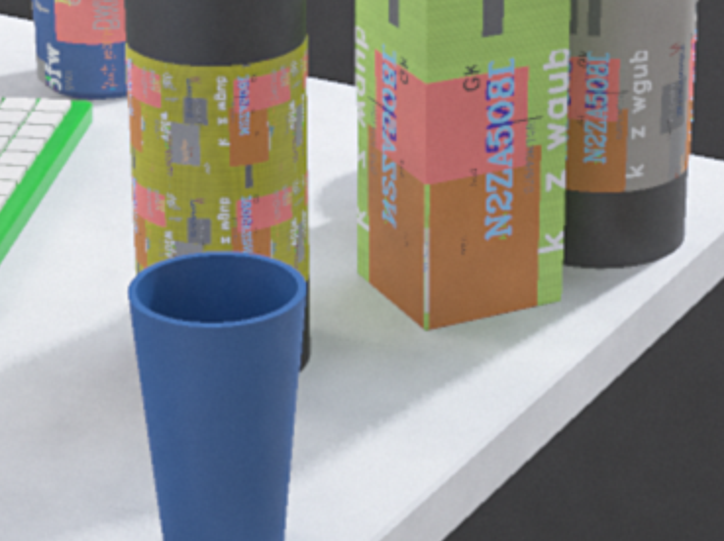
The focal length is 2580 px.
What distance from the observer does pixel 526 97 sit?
1.14 meters

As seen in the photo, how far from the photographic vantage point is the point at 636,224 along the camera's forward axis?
1222 millimetres

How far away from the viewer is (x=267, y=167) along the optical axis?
107.7 cm

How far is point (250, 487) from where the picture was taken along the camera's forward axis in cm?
95.6

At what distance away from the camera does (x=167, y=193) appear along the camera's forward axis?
1080 millimetres

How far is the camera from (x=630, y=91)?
3.911 feet

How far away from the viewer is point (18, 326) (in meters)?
1.18

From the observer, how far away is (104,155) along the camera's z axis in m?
1.36

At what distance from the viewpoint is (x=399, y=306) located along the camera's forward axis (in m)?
1.19
